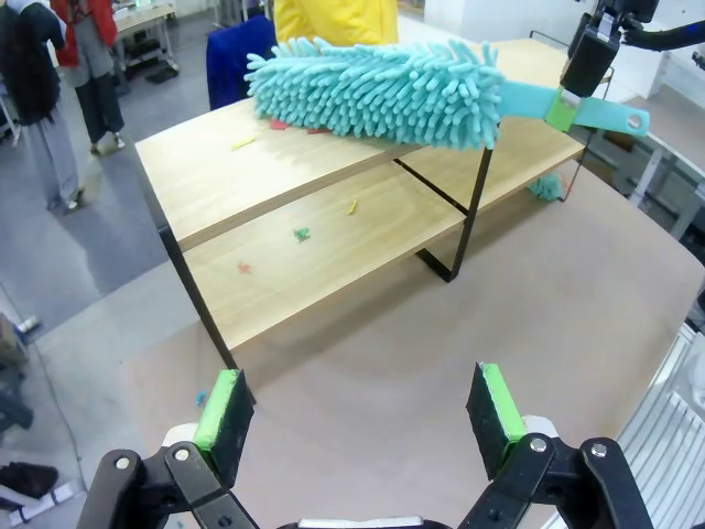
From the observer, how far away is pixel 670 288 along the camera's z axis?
0.699 meters

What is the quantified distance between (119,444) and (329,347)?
1154 mm

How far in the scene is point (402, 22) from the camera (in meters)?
1.740

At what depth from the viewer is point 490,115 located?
0.318 meters

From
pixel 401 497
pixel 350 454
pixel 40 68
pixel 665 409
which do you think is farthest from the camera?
pixel 40 68

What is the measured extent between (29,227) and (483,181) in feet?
8.888

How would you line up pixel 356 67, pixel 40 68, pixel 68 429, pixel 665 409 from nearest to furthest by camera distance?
pixel 356 67
pixel 665 409
pixel 68 429
pixel 40 68

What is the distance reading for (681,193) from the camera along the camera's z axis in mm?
2155

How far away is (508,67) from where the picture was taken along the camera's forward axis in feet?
1.830

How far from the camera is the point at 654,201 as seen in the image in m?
2.070

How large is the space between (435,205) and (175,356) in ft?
1.602

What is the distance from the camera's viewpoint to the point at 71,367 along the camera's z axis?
4.674ft

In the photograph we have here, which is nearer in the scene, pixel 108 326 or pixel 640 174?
pixel 108 326

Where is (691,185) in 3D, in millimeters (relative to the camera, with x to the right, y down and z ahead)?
(2602, -650, 2220)

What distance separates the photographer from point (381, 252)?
546 mm

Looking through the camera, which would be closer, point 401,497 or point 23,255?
point 401,497

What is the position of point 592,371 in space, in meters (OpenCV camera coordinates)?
(0.414, 0.175, 0.590)

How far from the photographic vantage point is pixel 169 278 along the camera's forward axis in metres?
1.723

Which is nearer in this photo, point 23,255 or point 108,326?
point 108,326

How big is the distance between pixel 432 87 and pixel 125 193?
237.5 cm

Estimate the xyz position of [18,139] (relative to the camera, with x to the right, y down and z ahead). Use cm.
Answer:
(-317.4, -124.3, 268.0)

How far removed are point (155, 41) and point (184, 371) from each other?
4.589 m

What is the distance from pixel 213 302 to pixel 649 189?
104.06 inches
